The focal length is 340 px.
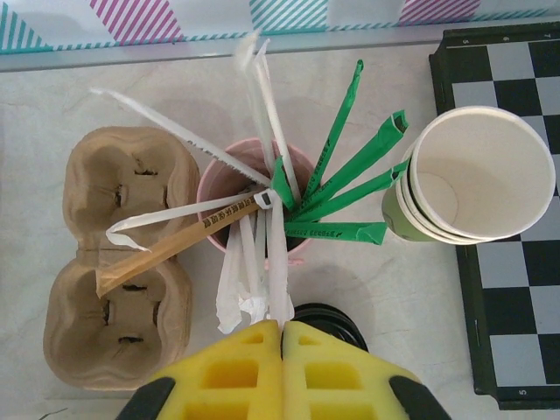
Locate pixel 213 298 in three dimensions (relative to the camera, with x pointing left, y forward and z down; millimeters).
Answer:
(64, 353, 90)

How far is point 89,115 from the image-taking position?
40.1 centimetres

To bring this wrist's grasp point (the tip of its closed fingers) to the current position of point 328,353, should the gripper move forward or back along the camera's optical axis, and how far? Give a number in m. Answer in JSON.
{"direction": "back", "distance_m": 0.021}

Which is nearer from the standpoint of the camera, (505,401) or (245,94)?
(505,401)

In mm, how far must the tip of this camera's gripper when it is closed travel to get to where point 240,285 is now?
97

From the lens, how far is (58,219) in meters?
0.379

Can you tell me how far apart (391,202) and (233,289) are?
17.2 centimetres

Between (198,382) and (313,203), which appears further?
(313,203)

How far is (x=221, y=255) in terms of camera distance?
1.183 feet

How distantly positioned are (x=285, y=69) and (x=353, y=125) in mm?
104

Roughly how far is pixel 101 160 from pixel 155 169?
1.85 inches

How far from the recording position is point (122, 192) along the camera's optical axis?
327 millimetres

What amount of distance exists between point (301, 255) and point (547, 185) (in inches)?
8.33

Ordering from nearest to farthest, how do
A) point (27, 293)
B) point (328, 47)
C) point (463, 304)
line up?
point (463, 304) → point (27, 293) → point (328, 47)

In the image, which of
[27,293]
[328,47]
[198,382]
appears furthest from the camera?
[328,47]

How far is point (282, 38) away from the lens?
0.425 metres

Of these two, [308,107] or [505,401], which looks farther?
[308,107]

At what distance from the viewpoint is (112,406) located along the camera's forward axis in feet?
1.109

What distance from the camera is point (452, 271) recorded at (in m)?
0.344

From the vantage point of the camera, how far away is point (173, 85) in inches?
15.87

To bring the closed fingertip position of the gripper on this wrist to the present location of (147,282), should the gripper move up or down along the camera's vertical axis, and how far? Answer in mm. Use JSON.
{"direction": "down", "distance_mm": 28}

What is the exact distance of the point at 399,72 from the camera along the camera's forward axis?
1.282 ft

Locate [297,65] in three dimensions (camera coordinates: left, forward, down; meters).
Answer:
(-0.025, 0.400, -0.170)

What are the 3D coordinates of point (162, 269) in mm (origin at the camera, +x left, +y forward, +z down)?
(92, 276, 47)

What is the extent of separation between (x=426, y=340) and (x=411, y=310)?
32 mm

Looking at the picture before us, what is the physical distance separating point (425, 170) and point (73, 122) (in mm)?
393

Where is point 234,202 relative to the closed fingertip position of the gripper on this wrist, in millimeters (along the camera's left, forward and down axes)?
(34, 175, -42)
